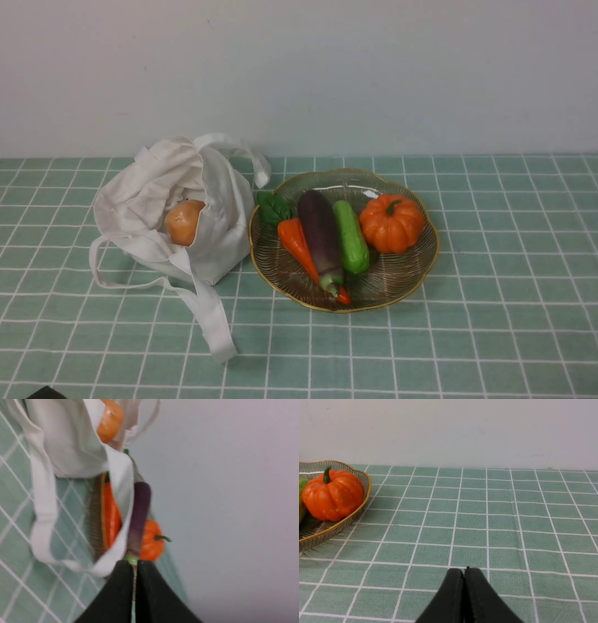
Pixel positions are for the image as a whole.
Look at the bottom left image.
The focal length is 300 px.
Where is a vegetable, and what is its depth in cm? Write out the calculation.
Location: (110, 418)
Opposite edges: (110, 399), (110, 441)
Apparent size = 441 − 399 = 42 px
Physical size ≈ 4.9 cm
Distance from the camera = focal length × physical size ÷ apparent size = 300 × 4.9 ÷ 42 = 35.0 cm
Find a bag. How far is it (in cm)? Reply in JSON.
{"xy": [65, 439], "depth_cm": 31.9}
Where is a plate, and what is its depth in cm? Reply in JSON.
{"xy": [95, 516], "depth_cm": 42.8}
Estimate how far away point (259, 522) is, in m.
0.673
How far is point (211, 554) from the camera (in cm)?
75.6
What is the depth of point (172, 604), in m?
0.082
